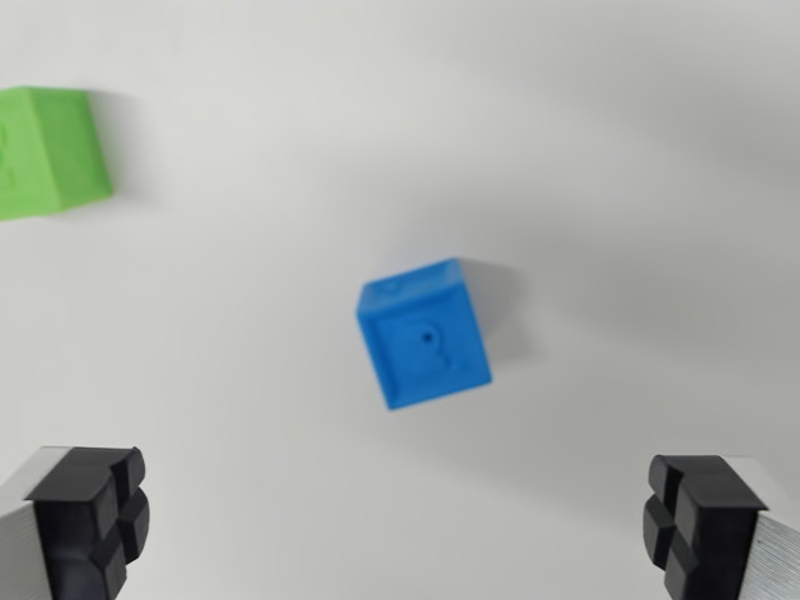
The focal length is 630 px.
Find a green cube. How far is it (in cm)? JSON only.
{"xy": [54, 171], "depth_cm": 28.2}
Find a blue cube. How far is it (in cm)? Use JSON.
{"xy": [418, 321], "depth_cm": 30.2}
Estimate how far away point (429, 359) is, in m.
0.305
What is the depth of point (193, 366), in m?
0.358
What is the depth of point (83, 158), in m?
0.309
